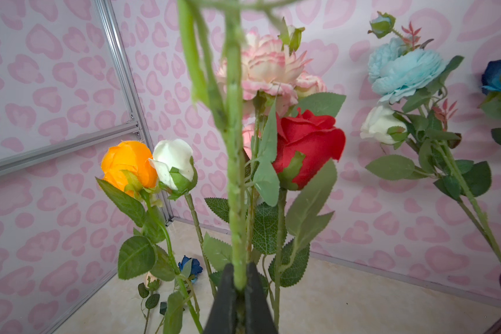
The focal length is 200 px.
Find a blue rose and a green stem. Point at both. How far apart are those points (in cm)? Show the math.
Blue rose: at (406, 73), depth: about 23.6 cm
Green stem: at (188, 195), depth: about 22.1 cm
Offset in the image plane: about 29.3 cm
Depth offset = 23.6 - 22.1 = 1.5 cm
Total distance = sqrt(offset in the image plane^2 + depth offset^2) = sqrt(29.3^2 + 1.5^2) = 29.3 cm
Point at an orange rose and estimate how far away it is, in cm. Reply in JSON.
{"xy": [127, 156], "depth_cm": 21.6}
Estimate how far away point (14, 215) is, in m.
0.482
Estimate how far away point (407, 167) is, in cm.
27.3
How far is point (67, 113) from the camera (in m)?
0.562
